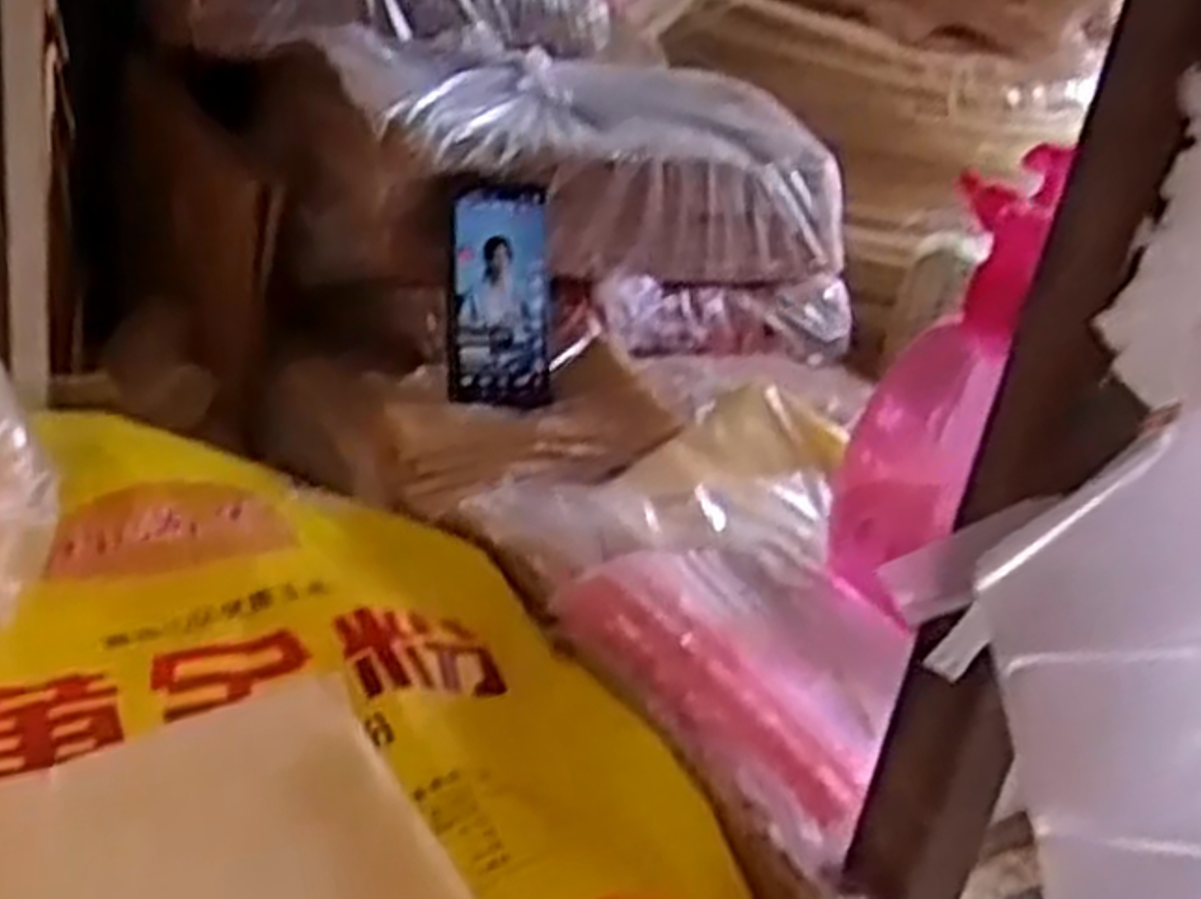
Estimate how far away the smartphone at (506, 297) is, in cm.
92.7
